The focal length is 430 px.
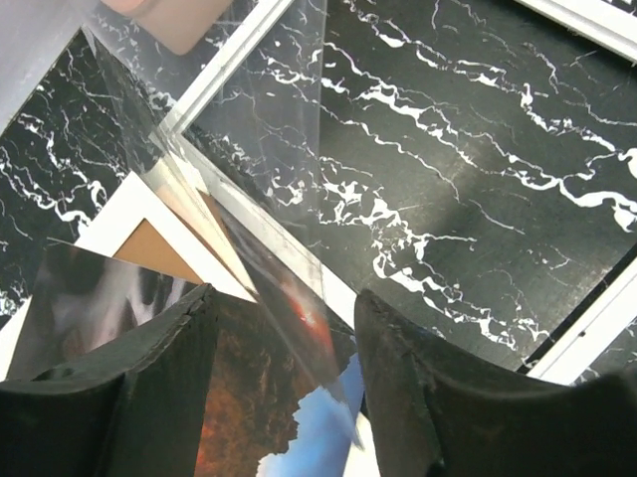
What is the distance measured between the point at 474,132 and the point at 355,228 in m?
0.14

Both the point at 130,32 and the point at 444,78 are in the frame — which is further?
the point at 130,32

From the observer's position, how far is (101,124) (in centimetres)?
50.3

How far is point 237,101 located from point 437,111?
208mm

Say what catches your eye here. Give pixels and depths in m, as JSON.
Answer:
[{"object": "white mat", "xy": [117, 215], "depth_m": 0.471}]

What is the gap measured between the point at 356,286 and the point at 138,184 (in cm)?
27.0

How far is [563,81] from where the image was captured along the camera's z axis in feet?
1.28

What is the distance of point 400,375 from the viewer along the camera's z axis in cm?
9.2

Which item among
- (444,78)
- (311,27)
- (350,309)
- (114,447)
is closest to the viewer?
(114,447)

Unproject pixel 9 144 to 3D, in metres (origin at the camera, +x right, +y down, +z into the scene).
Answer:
(-0.403, -0.123, 0.533)

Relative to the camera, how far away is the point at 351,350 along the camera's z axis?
370 millimetres

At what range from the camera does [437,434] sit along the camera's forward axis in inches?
2.79

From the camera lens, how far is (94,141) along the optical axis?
50.1cm

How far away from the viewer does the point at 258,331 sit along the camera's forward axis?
407mm

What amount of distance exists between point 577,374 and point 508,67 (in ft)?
0.89

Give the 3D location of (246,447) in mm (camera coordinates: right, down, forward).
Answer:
(-67, 195, 392)

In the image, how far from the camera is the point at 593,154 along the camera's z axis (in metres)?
0.38

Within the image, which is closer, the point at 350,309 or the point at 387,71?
the point at 350,309
